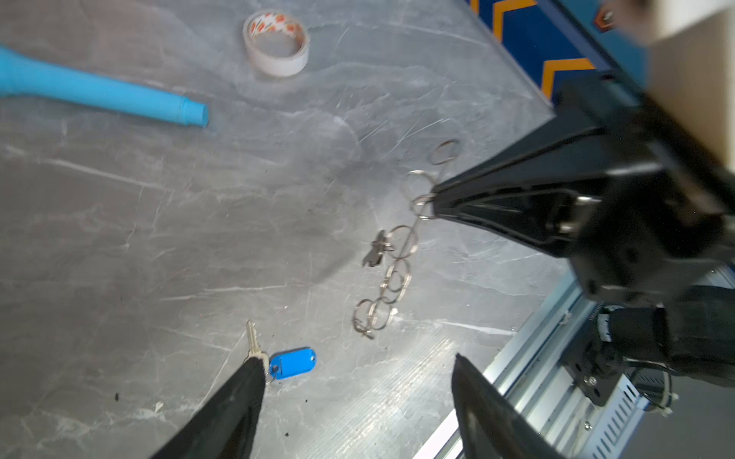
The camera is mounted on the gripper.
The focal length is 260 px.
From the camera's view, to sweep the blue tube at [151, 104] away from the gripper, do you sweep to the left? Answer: Yes.
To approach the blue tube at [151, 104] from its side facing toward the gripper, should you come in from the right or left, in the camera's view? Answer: Right.
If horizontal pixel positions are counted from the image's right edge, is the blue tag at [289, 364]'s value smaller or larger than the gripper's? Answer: Larger.
